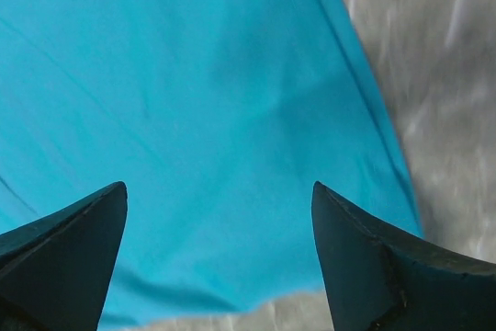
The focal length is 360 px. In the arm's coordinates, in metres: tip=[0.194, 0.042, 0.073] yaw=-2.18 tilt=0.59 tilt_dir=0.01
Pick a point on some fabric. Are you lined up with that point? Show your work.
Fabric: pixel (183, 63)
Going straight down, the gripper lands at: (263, 137)
Offset right in the image ≈ -0.049 m
Offset up in the image ≈ 0.039 m
Image right, in the arm's axes = (cos(yaw), sin(yaw)) = (cos(-2.18), sin(-2.18)) = (-0.572, -0.820)
Image up, in the arm's axes = (-sin(yaw), cos(yaw)) = (0.820, -0.572)
Move = offset right × image right + offset up × image up = -0.049 × (-0.572, -0.820) + 0.039 × (0.820, -0.572) = (0.060, 0.018) m
New position = tip + move = (0.194, 0.042) + (0.060, 0.018) = (0.254, 0.060) m
Length of the move = √(0.060² + 0.018²) = 0.063 m
Lined up (within 0.02 m)? 0.063 ≥ 0.02, so no
